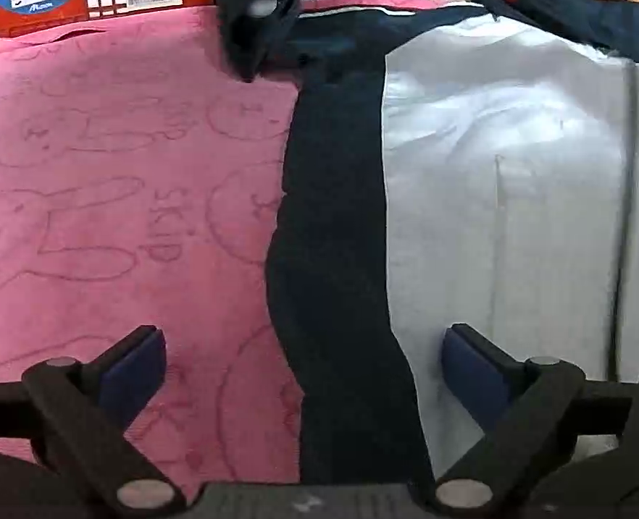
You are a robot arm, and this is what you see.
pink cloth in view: true
